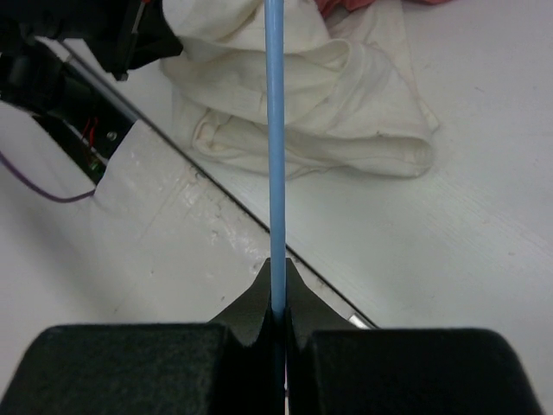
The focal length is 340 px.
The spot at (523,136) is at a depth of 355 millimetres.
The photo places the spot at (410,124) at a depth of 369 millimetres.
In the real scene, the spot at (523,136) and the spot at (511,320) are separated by 191 millimetres, point to point.
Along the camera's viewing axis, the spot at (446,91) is 384 millimetres out.
